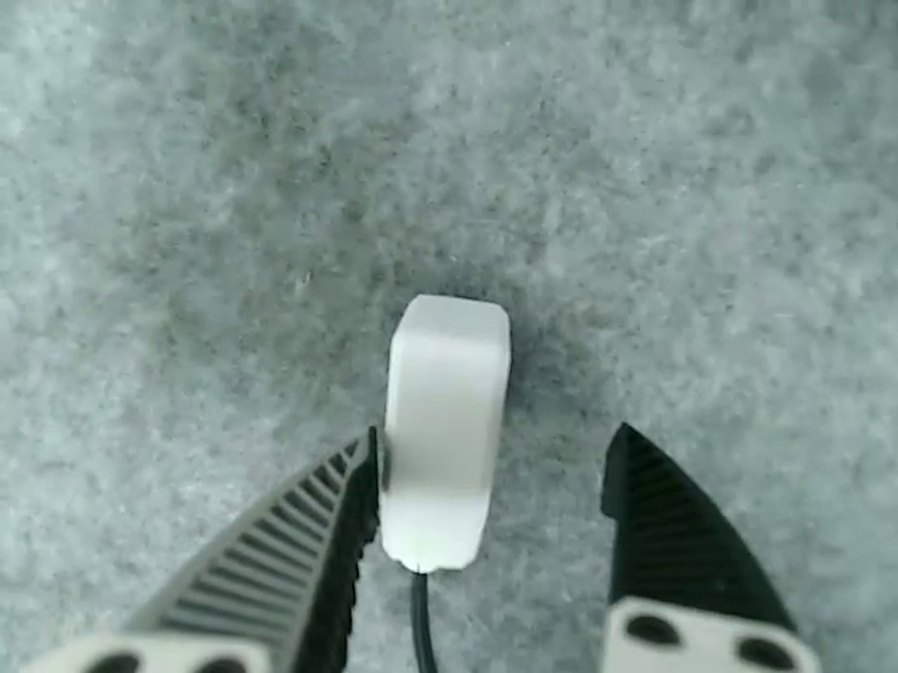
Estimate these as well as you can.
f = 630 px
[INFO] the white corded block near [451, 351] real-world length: 5.4 cm
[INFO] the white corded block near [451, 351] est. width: 2.1 cm
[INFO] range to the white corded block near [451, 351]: 10.9 cm
